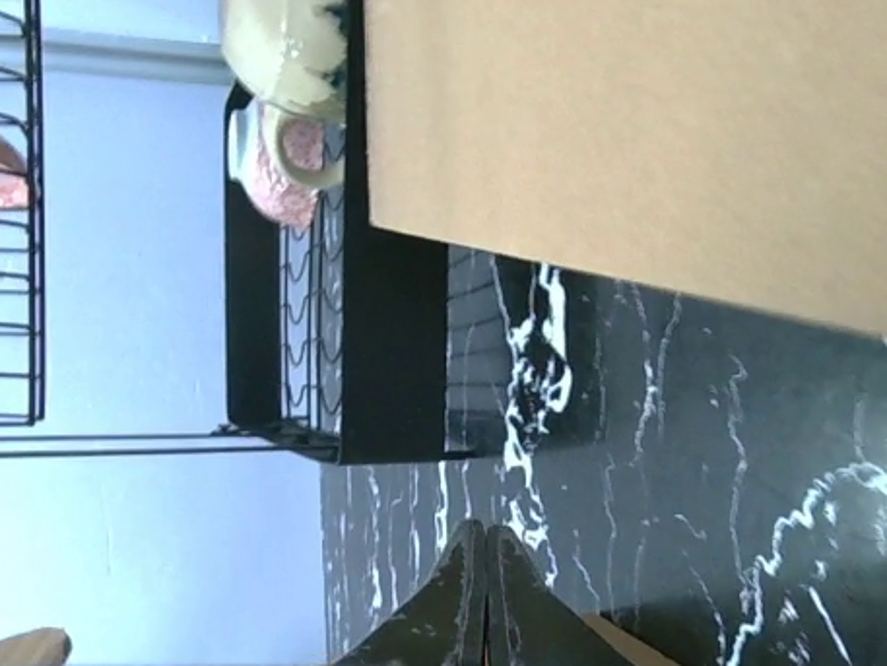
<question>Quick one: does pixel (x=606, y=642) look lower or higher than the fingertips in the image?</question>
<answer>Pixel (x=606, y=642) is lower in the image.</answer>
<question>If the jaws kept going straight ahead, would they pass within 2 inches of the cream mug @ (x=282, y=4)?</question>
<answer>No.</answer>
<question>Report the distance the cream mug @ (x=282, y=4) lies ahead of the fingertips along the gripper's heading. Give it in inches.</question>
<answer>The cream mug @ (x=282, y=4): 10.6 inches.</answer>
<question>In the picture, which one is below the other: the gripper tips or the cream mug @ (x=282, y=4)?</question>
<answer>In the picture, the gripper tips are below the cream mug @ (x=282, y=4).</answer>
